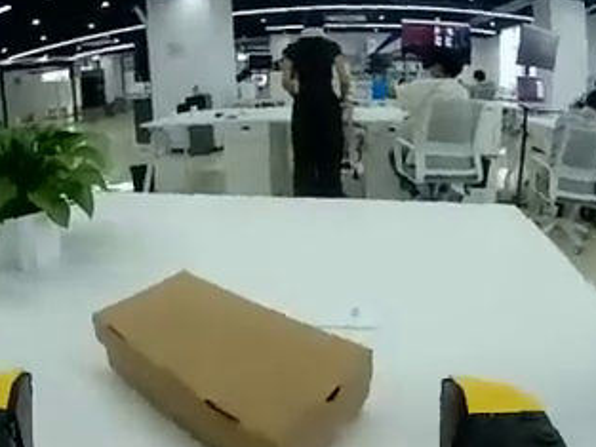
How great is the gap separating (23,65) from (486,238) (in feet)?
21.010

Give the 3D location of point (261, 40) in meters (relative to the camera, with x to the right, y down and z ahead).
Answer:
(-0.470, -2.740, 5.587)

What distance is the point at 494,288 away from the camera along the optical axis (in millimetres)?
662

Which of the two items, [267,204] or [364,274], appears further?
[267,204]

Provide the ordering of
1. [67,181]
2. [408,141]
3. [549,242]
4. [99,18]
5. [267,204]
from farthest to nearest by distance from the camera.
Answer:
[99,18]
[408,141]
[267,204]
[549,242]
[67,181]

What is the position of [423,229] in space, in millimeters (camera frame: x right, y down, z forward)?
(301, 16, 928)

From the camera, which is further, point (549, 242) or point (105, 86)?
point (105, 86)

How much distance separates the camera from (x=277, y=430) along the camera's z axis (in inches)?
11.37

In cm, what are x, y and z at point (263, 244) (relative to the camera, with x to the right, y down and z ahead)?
(-7.2, 4.5, 85.7)

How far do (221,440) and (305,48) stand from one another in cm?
266.5

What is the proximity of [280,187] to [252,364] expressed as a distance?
3077mm

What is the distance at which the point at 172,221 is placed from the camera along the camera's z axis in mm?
993

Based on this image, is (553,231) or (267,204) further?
(553,231)

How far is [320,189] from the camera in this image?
2974mm

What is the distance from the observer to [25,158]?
24.66 inches

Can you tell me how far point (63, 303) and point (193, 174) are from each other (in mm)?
3781

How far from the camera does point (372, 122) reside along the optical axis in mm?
3017

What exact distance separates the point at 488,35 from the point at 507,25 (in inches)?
17.81

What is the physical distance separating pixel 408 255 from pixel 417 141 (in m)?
1.656

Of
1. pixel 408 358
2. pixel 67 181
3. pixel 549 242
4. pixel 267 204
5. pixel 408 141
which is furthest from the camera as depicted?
pixel 408 141

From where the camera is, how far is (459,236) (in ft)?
2.884

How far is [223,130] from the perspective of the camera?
3.219 m

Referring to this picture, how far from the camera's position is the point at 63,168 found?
0.685 meters
